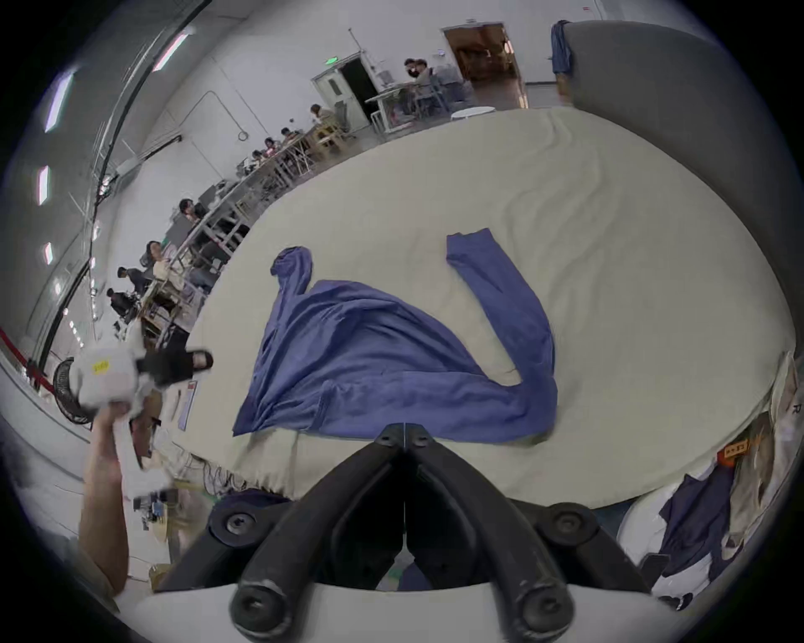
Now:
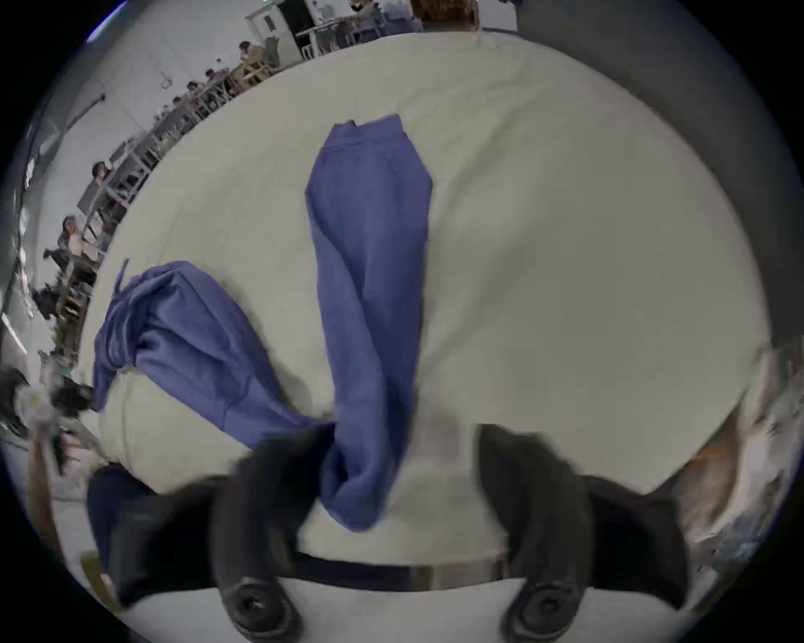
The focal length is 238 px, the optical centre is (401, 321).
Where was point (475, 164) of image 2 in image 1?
[601, 272]
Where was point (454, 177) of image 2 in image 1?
[593, 282]
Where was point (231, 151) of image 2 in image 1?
[390, 228]
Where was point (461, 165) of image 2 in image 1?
[594, 272]
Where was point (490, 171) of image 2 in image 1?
[609, 276]
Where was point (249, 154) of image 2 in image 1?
[419, 237]
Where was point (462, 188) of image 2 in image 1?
[598, 289]
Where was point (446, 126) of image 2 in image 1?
[577, 239]
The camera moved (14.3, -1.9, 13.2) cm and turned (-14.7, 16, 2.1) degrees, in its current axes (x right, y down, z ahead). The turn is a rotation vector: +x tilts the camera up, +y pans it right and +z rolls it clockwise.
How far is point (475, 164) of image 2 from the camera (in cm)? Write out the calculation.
Same point in image 1: (601, 272)
Lens distortion: too large to triangulate
Estimated depth ≈ 17.0 cm
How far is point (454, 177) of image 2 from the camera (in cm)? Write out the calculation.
Same point in image 1: (593, 282)
Lens distortion: too large to triangulate
Estimated depth ≈ 16.9 cm
